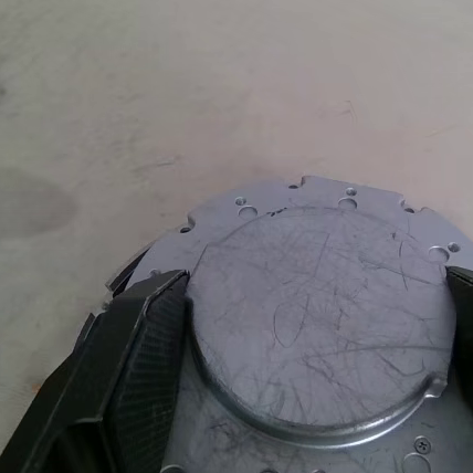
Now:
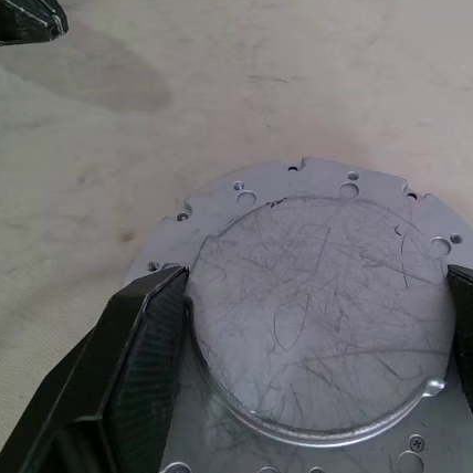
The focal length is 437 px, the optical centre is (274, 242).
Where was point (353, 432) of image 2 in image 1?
moved
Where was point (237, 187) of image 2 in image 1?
moved
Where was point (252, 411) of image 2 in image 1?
moved
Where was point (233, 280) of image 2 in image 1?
moved
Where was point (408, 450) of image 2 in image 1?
moved
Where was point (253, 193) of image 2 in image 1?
moved
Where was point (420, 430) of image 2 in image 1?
moved
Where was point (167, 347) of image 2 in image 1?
on the gripper
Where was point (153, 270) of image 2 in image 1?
on the gripper
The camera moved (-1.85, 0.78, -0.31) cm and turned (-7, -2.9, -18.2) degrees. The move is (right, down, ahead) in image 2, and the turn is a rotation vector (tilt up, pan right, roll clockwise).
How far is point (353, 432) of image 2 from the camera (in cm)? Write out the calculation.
Same point in image 1: it moved, so can't triangulate
Estimated depth ~ 8.1 cm
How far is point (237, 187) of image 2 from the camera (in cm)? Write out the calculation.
Same point in image 1: it moved, so can't triangulate
Estimated depth ~ 11.8 cm
